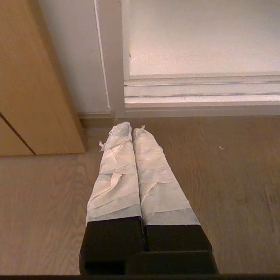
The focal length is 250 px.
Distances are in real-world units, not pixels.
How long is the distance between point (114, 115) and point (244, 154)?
0.41m

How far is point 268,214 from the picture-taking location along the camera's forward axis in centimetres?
72.0

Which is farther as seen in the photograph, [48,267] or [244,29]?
[244,29]

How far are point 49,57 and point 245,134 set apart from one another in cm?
64.5

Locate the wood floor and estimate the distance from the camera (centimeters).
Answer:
(245,187), 75.2 centimeters

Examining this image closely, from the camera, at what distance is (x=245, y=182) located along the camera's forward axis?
758 millimetres

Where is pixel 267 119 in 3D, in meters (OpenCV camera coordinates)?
(0.397, -0.066, 0.858)

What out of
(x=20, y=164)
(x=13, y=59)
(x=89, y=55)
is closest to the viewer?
(x=13, y=59)

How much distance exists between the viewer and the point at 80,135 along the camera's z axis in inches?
26.52

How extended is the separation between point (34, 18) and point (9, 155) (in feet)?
1.82

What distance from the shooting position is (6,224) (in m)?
0.68

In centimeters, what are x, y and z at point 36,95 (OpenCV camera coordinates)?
(-21.0, -9.0, 49.0)

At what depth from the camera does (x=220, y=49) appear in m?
0.87

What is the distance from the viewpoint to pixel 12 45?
1.221 feet

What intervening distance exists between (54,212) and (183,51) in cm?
65.4

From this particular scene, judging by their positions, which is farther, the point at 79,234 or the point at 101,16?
the point at 79,234

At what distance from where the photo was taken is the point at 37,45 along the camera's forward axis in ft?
1.24

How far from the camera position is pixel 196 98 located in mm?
801
